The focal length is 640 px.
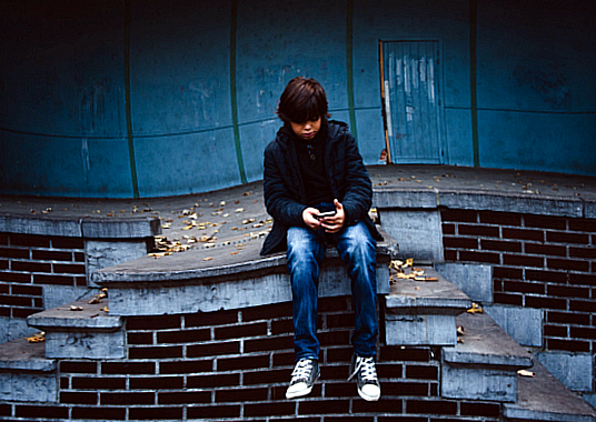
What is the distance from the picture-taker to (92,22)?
6617 millimetres

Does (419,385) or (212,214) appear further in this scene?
(212,214)

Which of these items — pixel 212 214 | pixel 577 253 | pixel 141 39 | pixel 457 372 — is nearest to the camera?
pixel 457 372

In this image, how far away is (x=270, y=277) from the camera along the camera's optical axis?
117 inches

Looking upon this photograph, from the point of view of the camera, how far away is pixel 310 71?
684 cm

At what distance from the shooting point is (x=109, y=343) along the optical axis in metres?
3.06

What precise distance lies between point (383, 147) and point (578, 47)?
2.11 meters

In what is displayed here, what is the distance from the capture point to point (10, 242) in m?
4.08

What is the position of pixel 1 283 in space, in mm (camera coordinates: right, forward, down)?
(-1951, 4099, 480)

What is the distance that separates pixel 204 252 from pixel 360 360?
121 centimetres

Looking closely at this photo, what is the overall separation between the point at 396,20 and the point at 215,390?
4.86 m

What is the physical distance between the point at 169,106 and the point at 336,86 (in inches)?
71.5

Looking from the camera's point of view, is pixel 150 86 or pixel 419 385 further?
pixel 150 86

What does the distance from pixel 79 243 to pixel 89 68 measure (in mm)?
3246

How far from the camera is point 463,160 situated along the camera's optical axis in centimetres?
678

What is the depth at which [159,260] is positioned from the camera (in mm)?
3419

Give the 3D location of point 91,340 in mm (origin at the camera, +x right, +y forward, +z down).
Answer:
(-998, 3042, 627)

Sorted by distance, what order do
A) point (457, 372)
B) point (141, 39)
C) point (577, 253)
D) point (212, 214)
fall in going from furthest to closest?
point (141, 39)
point (212, 214)
point (577, 253)
point (457, 372)

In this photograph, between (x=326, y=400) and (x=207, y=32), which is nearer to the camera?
(x=326, y=400)

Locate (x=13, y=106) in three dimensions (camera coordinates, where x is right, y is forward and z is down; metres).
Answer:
(-2.94, 6.43, -1.09)

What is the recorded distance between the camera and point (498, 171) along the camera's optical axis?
21.3ft

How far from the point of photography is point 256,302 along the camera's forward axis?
3.02 metres

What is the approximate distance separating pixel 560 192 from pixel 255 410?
3.04 m
